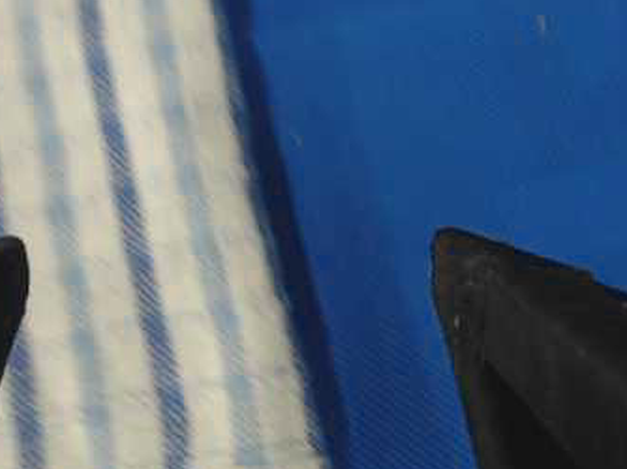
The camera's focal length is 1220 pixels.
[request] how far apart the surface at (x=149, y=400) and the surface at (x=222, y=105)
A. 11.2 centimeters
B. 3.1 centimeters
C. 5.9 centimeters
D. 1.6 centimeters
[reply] C
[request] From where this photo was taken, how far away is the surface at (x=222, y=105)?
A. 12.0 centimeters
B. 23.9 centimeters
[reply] B
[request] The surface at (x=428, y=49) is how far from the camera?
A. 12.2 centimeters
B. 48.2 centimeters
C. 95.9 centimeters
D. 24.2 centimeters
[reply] D
